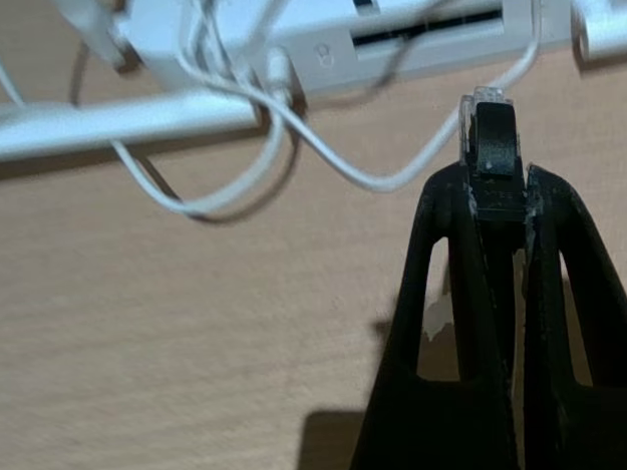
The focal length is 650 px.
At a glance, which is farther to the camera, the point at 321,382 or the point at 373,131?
the point at 373,131

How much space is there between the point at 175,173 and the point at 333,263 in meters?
0.07

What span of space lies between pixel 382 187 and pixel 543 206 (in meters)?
0.12

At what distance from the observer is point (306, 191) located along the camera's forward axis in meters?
0.23

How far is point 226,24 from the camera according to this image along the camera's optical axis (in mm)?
237

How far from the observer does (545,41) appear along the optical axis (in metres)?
0.23

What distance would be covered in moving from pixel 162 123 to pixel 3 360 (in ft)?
0.29

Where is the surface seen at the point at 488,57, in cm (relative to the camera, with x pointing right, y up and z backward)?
(6.5, 6.6, -23.5)

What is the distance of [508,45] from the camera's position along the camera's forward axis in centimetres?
23.1

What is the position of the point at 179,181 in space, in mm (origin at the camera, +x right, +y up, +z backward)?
(-47, 19, -247)

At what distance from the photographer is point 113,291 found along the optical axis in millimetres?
230

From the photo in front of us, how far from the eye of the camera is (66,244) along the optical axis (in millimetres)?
245

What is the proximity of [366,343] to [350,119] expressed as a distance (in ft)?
0.29

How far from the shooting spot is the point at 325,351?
0.651ft

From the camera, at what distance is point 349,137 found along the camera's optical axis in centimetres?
23.8

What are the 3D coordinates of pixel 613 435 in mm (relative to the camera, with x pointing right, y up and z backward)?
(35, -24, -72)

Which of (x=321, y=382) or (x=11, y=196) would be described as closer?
(x=321, y=382)

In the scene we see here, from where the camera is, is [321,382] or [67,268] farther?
[67,268]

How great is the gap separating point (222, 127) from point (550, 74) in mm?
124

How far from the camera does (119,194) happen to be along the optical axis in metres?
0.25

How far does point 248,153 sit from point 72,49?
107mm
